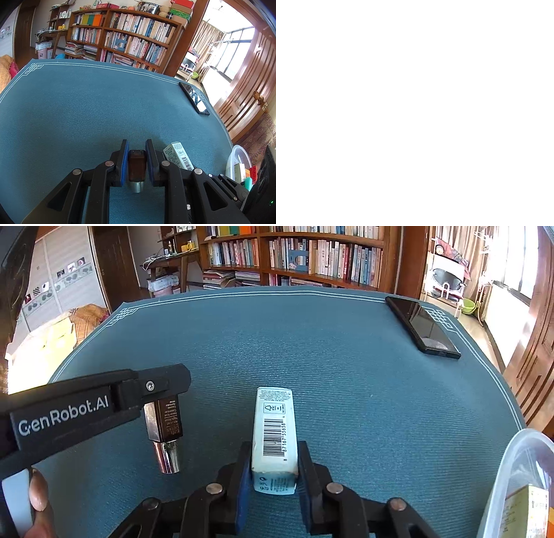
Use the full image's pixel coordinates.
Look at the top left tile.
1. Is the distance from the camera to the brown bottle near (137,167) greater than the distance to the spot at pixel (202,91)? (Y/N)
N
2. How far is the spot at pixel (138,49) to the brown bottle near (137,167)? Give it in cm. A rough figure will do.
116cm
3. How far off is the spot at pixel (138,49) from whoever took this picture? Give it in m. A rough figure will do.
1.01m
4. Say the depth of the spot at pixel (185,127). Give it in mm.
237mm
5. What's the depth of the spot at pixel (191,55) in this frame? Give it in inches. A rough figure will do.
142in
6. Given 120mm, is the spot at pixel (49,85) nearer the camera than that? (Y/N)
N
